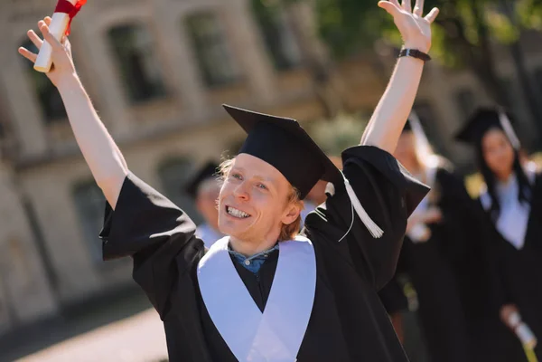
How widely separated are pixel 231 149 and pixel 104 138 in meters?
39.2

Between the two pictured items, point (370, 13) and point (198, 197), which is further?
point (370, 13)

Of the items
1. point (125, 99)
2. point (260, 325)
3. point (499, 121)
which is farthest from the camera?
point (125, 99)

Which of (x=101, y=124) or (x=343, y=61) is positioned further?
(x=343, y=61)

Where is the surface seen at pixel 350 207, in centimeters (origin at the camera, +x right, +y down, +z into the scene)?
(31, 10, 598)

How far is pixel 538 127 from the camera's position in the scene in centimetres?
4600

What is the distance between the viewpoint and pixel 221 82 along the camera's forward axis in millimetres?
46763

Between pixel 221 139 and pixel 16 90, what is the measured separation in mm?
7530

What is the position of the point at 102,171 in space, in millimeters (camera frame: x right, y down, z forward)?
(-646, -36, 5853)

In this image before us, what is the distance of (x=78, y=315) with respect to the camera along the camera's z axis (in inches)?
1484

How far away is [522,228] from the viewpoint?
1047 centimetres

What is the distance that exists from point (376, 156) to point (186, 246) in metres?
0.82

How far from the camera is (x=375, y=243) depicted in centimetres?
593

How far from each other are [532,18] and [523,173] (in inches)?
955

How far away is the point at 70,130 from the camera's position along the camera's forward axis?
41.8 meters

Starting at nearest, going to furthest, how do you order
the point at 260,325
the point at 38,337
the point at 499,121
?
the point at 260,325 → the point at 499,121 → the point at 38,337

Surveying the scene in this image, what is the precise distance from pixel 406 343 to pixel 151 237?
622 centimetres

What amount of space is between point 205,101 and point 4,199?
9.61 metres

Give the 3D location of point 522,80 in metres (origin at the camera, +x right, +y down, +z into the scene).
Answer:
(7.07, -2.83, 42.89)

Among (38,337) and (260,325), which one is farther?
(38,337)

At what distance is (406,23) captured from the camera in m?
6.27

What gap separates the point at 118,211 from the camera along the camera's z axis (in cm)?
575

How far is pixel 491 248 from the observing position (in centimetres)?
1068
